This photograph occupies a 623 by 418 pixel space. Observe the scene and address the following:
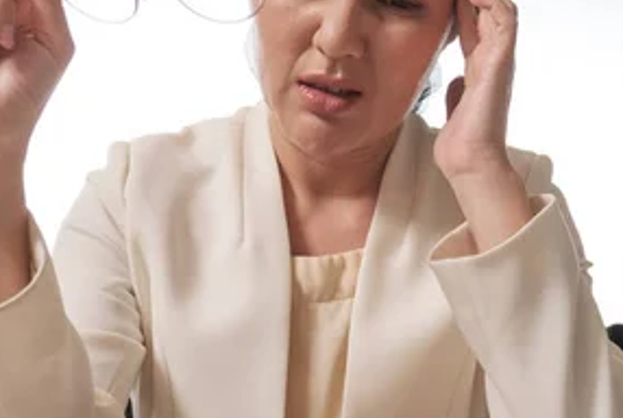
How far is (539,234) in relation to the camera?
0.96 m

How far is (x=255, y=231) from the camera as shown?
3.87ft

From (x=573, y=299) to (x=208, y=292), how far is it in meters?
0.38

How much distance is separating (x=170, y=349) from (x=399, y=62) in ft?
1.25

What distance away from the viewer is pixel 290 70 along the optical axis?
1206mm

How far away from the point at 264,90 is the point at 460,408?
0.40m

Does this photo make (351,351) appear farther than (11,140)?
Yes

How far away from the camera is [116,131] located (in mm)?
2803

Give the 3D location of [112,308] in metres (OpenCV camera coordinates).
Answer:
(-0.20, 0.10, 1.14)

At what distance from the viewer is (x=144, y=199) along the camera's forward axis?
1.19 m

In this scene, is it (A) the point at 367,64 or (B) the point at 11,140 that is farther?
(A) the point at 367,64

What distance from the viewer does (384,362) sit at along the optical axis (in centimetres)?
112

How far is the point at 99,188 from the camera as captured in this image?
1.24 meters

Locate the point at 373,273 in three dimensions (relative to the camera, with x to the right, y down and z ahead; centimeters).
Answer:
(6, 7, 116)

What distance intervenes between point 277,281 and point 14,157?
318 mm

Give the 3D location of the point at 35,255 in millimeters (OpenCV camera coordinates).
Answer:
(-216, 37, 907)

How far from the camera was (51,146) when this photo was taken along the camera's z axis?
8.97 ft

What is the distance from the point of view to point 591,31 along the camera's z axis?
11.4 ft

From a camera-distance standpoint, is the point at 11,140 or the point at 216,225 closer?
the point at 11,140

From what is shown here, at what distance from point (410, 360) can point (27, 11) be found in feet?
1.60

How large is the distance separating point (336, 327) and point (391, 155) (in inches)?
9.2
